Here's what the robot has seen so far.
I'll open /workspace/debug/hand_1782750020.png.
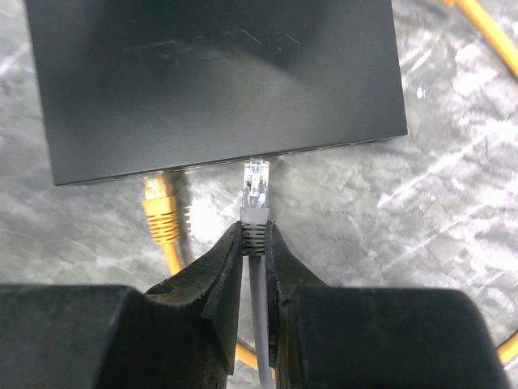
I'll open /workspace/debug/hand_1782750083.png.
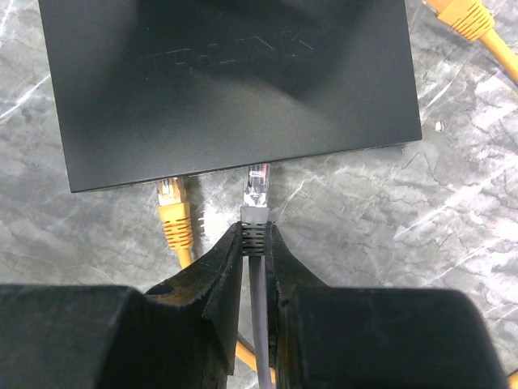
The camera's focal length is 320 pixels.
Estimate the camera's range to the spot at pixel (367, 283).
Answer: It's about 6.5 inches away.
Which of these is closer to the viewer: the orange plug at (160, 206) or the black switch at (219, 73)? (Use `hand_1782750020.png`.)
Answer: It's the black switch.
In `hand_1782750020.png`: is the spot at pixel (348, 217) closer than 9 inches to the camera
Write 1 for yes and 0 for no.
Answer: 1
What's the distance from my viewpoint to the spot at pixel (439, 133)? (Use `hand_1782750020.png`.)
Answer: I'd say 6.2 inches.
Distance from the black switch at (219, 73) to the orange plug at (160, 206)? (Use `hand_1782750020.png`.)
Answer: That's roughly 2.7 inches.
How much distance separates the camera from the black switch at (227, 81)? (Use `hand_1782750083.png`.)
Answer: The camera is 5.3 inches from the black switch at (227, 81).
